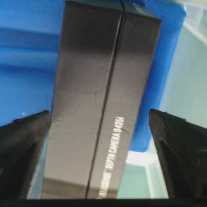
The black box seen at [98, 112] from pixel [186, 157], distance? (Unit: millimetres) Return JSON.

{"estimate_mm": 69}

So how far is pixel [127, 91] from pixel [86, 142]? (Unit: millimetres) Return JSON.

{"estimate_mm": 42}

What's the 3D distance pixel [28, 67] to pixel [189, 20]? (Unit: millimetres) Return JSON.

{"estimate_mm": 142}

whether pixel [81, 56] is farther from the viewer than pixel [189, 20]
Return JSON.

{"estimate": false}

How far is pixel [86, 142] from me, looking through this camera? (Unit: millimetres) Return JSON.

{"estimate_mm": 175}

